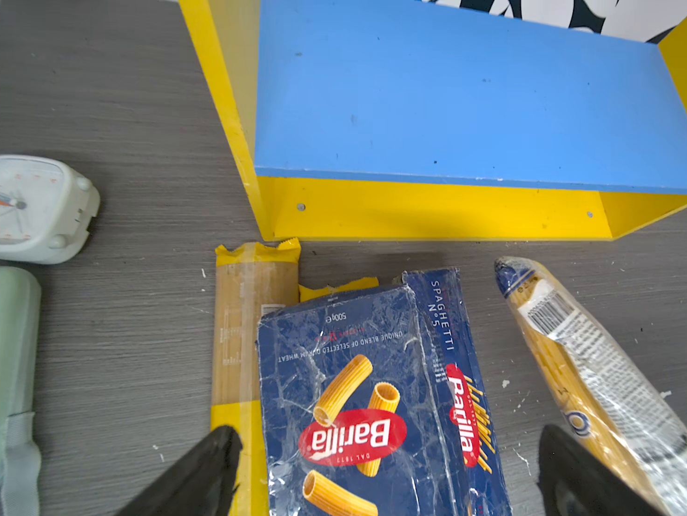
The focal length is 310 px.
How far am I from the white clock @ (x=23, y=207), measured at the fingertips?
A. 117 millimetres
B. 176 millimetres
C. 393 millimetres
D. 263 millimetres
C.
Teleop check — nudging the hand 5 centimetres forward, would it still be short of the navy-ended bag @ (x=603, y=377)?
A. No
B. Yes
B.
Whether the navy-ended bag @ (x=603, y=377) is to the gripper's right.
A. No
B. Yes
B.
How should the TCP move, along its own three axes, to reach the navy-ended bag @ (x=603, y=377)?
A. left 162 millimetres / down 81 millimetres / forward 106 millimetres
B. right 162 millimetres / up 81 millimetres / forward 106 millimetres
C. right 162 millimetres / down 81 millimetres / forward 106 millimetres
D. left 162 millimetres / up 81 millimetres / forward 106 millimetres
C.
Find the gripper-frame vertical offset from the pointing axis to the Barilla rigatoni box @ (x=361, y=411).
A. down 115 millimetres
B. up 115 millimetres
A.
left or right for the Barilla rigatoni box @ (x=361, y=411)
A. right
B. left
B.
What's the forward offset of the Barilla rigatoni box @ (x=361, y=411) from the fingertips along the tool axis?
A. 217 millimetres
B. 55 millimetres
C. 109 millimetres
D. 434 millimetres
C.
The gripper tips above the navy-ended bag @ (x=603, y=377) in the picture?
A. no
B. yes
A.
